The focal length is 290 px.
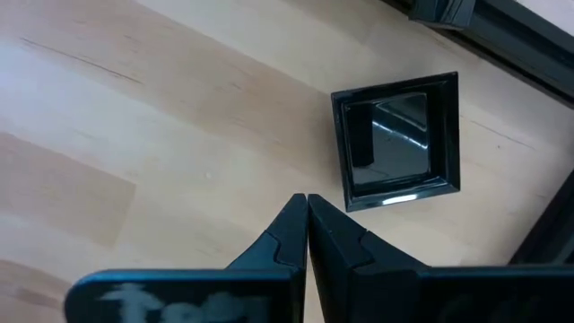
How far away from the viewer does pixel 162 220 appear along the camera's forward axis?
0.543 ft

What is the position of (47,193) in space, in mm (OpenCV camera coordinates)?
(-131, 19, 159)

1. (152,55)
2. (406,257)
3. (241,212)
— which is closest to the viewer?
(406,257)

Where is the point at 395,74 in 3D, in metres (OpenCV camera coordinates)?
(0.058, -0.045, 0.154)

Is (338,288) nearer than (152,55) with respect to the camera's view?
Yes

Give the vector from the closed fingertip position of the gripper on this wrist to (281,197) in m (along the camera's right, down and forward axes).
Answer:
(-0.013, 0.003, 0.057)

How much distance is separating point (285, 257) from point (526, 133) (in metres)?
0.175

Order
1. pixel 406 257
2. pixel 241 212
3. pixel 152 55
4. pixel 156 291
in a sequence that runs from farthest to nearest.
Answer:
pixel 241 212, pixel 152 55, pixel 406 257, pixel 156 291

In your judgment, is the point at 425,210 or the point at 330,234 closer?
the point at 330,234

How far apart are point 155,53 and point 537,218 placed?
0.787 feet

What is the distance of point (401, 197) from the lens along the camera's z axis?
0.157m

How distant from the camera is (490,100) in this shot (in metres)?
0.159

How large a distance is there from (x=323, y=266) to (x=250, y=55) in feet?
0.358

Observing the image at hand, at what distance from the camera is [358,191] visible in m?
0.163

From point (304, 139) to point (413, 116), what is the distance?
6.1 centimetres

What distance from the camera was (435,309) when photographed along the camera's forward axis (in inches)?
1.36

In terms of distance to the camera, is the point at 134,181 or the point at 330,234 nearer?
the point at 330,234

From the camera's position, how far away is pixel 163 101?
15.1 cm

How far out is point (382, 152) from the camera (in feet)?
0.533

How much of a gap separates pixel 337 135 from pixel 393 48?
0.055 metres

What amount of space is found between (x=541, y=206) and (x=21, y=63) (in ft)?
0.978

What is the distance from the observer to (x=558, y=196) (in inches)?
6.85

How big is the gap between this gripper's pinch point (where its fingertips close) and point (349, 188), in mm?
51

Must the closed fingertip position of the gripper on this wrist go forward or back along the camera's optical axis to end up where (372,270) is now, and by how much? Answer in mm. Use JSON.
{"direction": "back", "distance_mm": 53}

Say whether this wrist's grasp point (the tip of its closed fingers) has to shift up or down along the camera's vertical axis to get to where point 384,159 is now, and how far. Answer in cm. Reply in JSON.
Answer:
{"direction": "up", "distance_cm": 1.9}

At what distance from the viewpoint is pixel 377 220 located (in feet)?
0.566

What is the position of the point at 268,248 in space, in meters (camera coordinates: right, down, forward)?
(-0.004, 0.020, 0.066)
